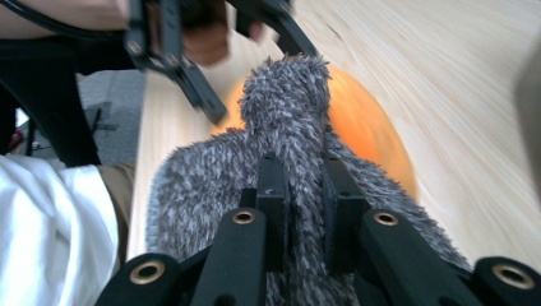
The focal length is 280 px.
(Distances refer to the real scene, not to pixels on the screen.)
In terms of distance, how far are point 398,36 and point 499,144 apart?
0.686 feet

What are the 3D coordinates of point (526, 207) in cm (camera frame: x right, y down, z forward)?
(18.7, 4.0, 20.1)

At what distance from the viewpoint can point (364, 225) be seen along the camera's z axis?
0.221 feet

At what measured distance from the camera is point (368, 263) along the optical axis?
6.6 cm

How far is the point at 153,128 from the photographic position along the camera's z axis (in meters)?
0.281

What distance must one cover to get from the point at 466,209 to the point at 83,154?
518 millimetres

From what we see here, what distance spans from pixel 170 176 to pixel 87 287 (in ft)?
0.722

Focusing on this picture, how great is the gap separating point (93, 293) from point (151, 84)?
0.226m

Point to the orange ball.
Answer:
(366, 120)

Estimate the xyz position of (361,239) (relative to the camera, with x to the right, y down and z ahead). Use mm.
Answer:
(22, 21, 67)

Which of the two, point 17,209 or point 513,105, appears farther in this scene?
point 513,105

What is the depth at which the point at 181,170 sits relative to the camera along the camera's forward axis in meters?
0.101

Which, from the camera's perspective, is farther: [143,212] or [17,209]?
[17,209]

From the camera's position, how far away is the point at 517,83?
0.284m

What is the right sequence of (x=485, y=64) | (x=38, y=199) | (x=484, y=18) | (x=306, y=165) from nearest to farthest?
(x=306, y=165), (x=38, y=199), (x=485, y=64), (x=484, y=18)

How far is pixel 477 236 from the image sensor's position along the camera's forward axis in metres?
0.189

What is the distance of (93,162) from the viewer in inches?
18.61

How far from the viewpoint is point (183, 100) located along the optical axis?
310mm
